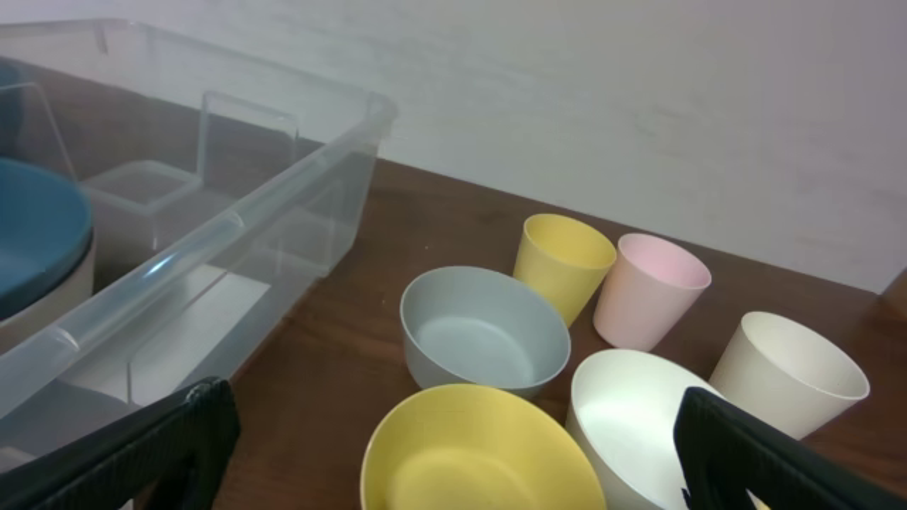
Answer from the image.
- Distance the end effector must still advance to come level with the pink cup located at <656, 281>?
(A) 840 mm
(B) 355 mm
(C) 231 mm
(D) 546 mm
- C
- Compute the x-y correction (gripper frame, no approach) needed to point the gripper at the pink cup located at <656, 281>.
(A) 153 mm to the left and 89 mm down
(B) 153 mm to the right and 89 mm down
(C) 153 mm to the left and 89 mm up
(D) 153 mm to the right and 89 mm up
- B
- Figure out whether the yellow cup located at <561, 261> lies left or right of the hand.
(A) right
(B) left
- A
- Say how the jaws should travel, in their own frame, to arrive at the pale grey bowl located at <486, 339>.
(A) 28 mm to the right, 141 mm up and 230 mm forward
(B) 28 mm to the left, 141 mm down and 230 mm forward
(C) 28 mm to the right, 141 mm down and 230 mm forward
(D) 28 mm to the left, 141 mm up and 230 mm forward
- C
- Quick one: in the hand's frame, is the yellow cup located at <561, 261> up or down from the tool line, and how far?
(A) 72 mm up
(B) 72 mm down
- B
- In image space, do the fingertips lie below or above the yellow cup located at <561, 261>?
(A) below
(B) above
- A
